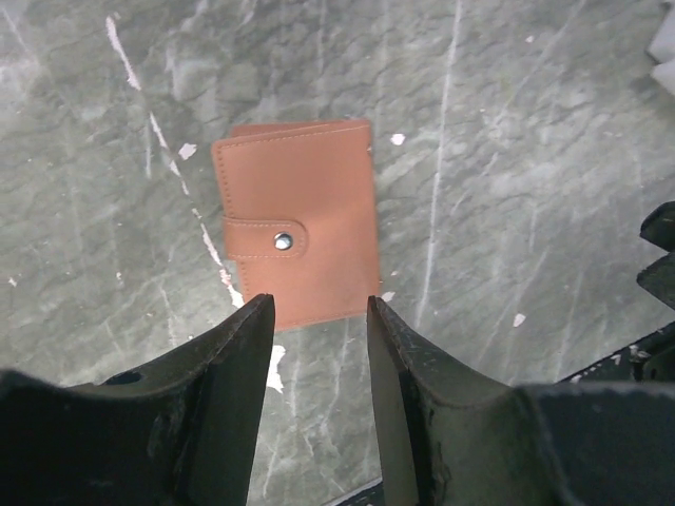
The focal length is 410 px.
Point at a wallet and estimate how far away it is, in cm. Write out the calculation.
Location: (296, 187)
Edges: (289, 123), (304, 325)
Span in pixels = sqrt((304 - 289)^2 + (325 - 123)^2) = 203 px
Real span ≈ 10.7 cm
Depth = focal length * real span / span in pixels = 410 * 10.7 / 203 = 21.6 cm
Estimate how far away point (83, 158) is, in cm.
19.1
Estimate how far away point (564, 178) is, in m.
0.271
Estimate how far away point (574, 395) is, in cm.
3.3
